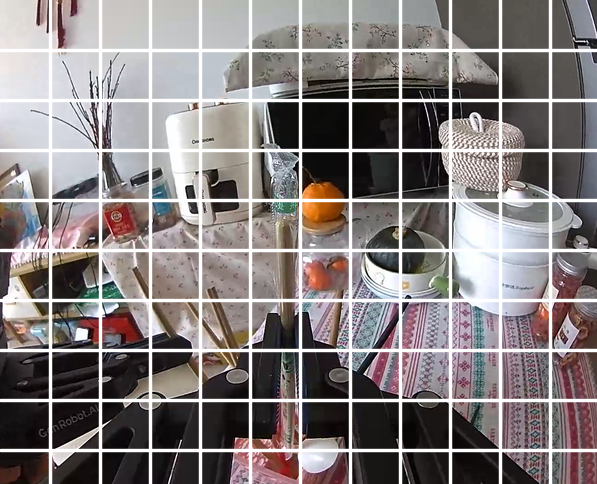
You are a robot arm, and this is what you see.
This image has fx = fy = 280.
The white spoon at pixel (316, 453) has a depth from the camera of 6 inches.
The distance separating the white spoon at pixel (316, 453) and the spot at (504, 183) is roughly 19 inches.
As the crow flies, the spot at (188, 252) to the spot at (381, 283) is 19 inches.
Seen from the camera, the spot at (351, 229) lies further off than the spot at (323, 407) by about 18 inches.
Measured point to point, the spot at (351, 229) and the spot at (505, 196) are 12 inches apart.
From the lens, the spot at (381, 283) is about 18 inches away.
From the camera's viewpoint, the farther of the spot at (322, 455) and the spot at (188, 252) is the spot at (188, 252).
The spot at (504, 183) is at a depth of 15 inches.
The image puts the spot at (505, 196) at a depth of 15 inches.
